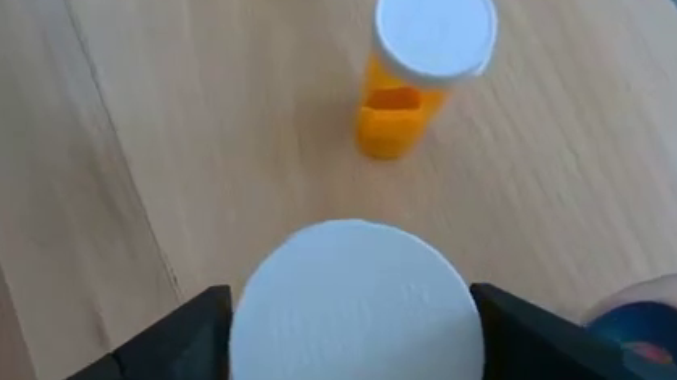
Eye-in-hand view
deeper of pixel (317, 12) and the white-capped bottle at (356, 348): pixel (317, 12)
the orange bottle at (403, 86) z-depth: 0.122 meters
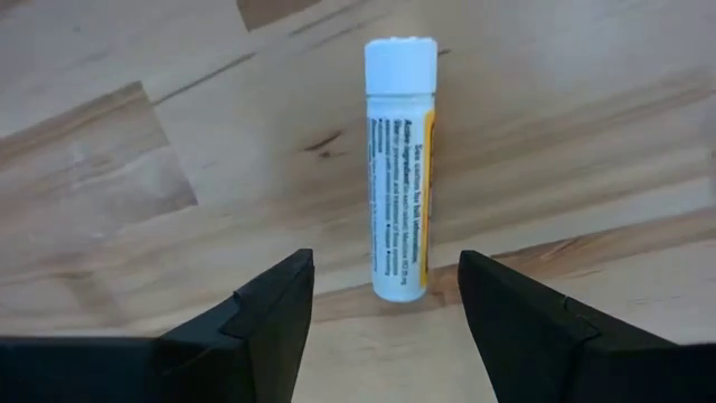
deeper of the white tube at (399, 168) and pixel (342, 245): pixel (342, 245)
pixel (26, 147) z-depth: 0.135 meters
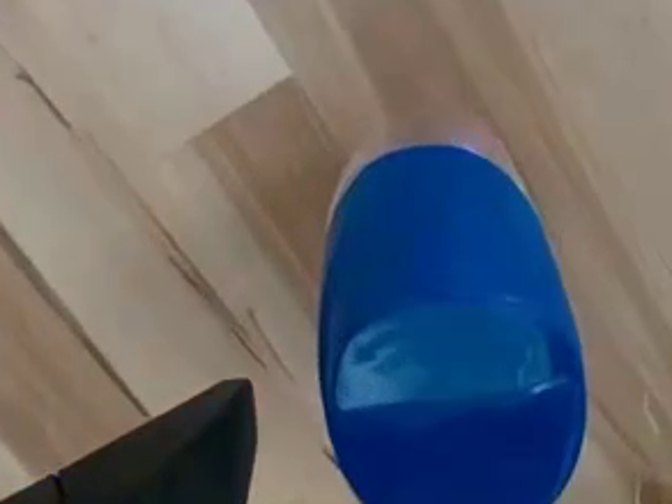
pixel (134, 334) z-depth: 0.220 meters
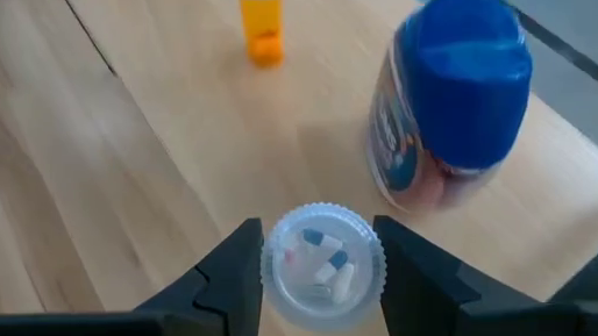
the blue bottle at (450, 98) z-depth: 0.123 meters
